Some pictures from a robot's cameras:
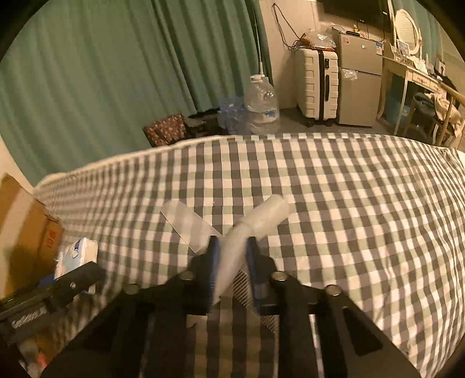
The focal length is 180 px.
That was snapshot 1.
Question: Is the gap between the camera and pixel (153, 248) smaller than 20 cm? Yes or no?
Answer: Yes

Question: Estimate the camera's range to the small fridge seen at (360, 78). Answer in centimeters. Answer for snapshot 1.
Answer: Seen from the camera, the small fridge seen at (360, 78) lies at a depth of 88.5 cm.

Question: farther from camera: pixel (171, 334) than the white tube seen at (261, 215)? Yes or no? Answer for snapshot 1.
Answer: No

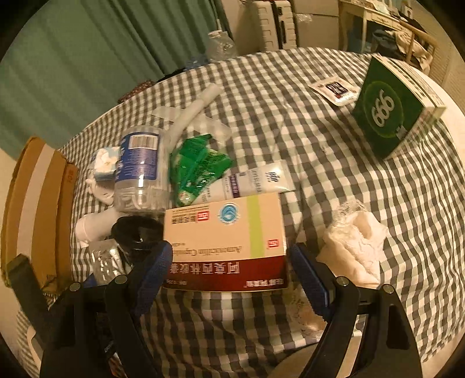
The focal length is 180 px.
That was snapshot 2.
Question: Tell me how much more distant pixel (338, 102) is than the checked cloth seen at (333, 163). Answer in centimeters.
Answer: Behind the checked cloth seen at (333, 163), at a greater camera distance, sits pixel (338, 102), by 2.5 cm.

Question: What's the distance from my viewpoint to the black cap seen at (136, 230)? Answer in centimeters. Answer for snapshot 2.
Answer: In camera coordinates, the black cap seen at (136, 230) has a depth of 17.3 cm.

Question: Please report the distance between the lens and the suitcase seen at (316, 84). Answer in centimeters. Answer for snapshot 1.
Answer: Along the camera's viewing axis, the suitcase seen at (316, 84) is 104.3 cm out.

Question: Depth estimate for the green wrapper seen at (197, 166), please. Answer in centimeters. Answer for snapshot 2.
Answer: The z-distance from the camera to the green wrapper seen at (197, 166) is 17.0 cm.

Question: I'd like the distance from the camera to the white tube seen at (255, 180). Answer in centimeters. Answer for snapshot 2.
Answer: Looking through the camera, the white tube seen at (255, 180) is about 16.9 cm away.

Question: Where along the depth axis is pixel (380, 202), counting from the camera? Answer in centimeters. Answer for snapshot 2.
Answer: Pixel (380, 202) is at a depth of 12.8 cm.

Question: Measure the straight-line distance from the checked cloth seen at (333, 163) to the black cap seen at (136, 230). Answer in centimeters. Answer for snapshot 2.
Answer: Straight-line distance, the checked cloth seen at (333, 163) to the black cap seen at (136, 230): 21.8 cm.

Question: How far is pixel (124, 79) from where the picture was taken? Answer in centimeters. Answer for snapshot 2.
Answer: The z-distance from the camera to pixel (124, 79) is 111.1 cm.

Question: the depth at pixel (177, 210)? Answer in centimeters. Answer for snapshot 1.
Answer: The depth of pixel (177, 210) is 17.7 cm.

